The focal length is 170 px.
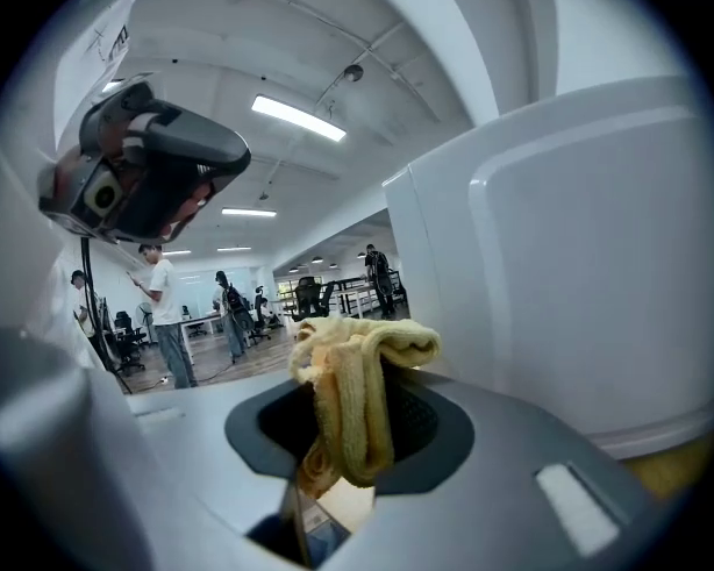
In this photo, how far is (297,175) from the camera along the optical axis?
10.460 feet

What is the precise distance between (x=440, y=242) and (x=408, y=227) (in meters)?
0.028

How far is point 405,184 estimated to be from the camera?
0.123m

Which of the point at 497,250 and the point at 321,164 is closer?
the point at 497,250

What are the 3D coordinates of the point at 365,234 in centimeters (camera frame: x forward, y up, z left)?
(490.6, 147.1, -25.3)

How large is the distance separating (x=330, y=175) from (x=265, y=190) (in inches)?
59.41

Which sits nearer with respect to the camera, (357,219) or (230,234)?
(357,219)

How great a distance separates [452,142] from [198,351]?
5002 mm

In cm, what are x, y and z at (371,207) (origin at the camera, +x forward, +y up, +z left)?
(316.1, 148.5, -28.0)

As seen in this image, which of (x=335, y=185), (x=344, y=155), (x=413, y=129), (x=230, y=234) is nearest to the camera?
(x=413, y=129)

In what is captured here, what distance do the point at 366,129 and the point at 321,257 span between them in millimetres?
3754

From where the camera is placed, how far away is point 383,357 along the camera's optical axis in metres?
0.085

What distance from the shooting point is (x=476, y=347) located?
0.098 metres

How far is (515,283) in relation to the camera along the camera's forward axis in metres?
0.079

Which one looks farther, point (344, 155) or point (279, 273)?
point (279, 273)

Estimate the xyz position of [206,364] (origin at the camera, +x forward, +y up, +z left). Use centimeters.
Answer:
(234.7, -139.6, 260.6)

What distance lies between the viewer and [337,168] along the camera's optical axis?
10.488 feet

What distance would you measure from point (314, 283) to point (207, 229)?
3.933 m

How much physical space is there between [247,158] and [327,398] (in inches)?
6.69

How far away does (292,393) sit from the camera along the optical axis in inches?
2.63

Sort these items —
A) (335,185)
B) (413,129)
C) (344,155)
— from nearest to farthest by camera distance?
(413,129) < (344,155) < (335,185)

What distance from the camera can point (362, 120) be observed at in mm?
1961

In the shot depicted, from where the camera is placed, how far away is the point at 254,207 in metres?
3.856
